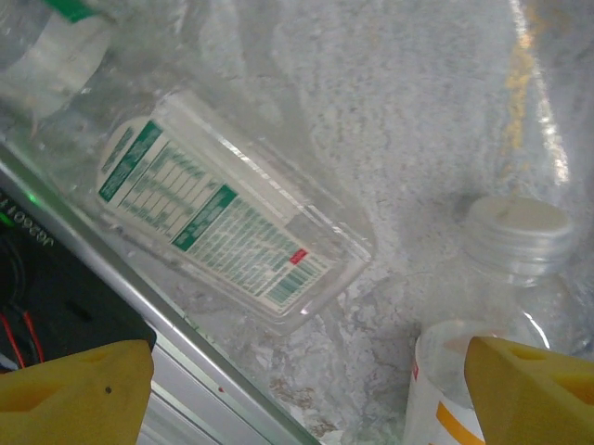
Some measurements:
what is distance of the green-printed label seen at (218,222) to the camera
109 mm
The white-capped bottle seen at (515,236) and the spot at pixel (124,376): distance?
140 mm
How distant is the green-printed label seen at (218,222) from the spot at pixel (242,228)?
7 mm
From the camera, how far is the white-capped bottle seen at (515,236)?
140 mm
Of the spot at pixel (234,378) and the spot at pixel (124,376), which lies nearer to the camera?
the spot at pixel (124,376)
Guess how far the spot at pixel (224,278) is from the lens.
119 mm
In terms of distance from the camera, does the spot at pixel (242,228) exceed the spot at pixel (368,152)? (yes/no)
no
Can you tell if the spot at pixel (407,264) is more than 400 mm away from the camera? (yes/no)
no
